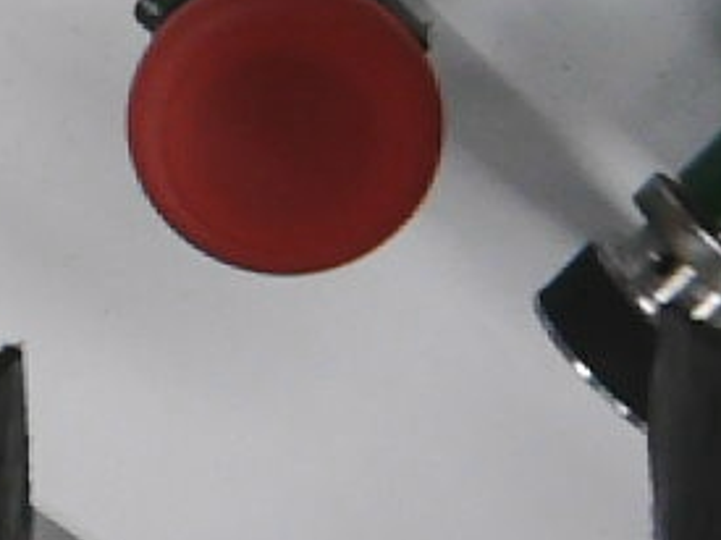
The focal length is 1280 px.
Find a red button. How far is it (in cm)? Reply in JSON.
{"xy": [287, 98], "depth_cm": 15.3}
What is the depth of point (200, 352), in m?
0.250
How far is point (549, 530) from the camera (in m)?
0.264
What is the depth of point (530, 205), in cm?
23.9
